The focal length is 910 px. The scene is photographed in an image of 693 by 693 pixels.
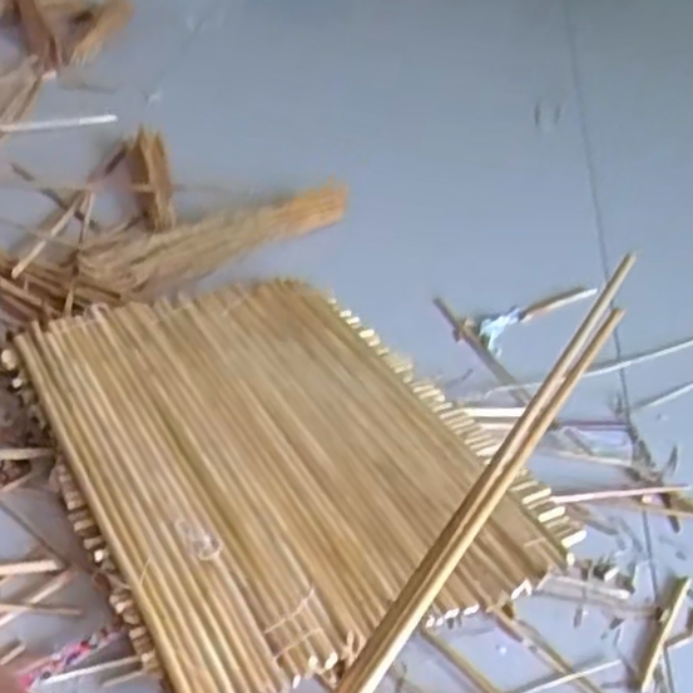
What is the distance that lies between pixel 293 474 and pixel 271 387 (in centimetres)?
11.5

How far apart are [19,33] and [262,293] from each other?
26.87 inches

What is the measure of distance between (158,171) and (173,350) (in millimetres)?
298

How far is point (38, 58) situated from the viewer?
139.1 cm

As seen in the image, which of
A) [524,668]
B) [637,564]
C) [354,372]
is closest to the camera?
[524,668]

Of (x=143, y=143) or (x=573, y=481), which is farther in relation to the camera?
(x=143, y=143)

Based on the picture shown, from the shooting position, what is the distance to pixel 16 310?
3.315ft

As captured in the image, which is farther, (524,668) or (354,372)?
(354,372)

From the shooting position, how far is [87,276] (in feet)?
3.41

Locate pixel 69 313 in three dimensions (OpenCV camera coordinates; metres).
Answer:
(-0.306, -0.036, 0.986)

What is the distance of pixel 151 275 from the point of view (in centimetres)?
104.9

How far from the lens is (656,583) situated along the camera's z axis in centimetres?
89.3

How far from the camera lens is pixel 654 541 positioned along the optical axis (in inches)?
36.73

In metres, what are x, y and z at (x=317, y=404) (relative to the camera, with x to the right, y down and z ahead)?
(-0.030, 0.061, 0.949)

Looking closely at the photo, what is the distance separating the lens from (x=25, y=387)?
0.89 metres

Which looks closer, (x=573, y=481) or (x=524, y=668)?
(x=524, y=668)

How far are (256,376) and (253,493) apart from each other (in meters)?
0.16

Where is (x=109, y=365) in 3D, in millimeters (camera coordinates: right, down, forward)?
(-246, 20, 930)

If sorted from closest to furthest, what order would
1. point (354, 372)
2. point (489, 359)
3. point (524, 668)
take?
point (524, 668) < point (354, 372) < point (489, 359)

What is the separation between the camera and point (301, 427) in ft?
3.03

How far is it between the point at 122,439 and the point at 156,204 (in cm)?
36.7

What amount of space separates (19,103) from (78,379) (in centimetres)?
62.9

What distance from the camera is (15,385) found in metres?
0.90
